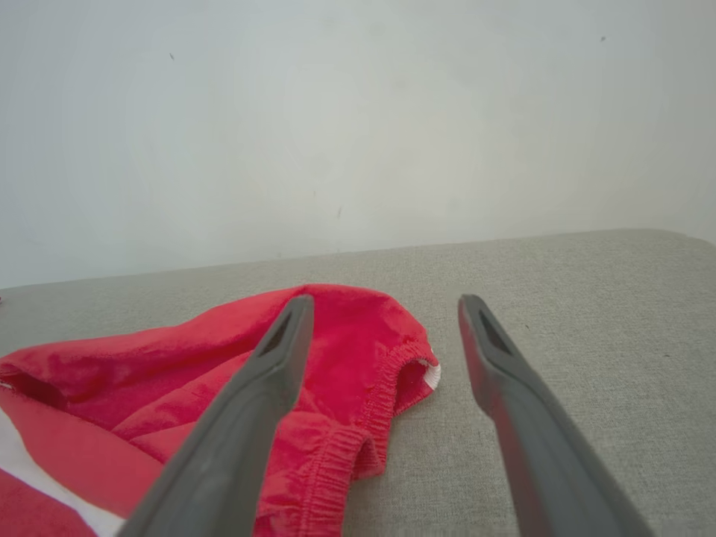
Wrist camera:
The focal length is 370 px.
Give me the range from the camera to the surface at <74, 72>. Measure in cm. Approx. 52.0 cm.
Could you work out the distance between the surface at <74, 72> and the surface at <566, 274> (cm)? Approx. 66.8 cm.
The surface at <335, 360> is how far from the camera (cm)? Approx. 24.0 cm.
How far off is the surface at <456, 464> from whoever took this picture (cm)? Approx. 18.8 cm.
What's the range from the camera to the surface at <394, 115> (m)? Approx. 0.488 m.
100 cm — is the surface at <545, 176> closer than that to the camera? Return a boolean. True
